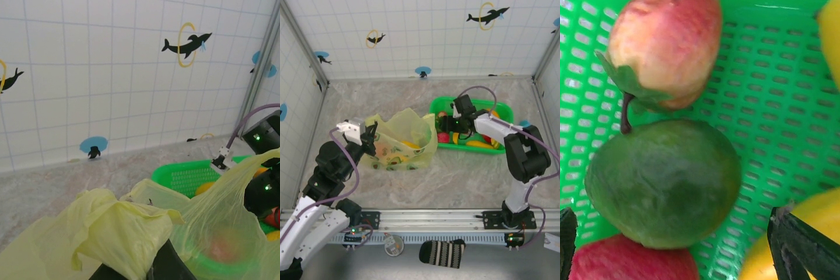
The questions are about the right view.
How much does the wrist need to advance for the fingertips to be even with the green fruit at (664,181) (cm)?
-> 1.2 cm.
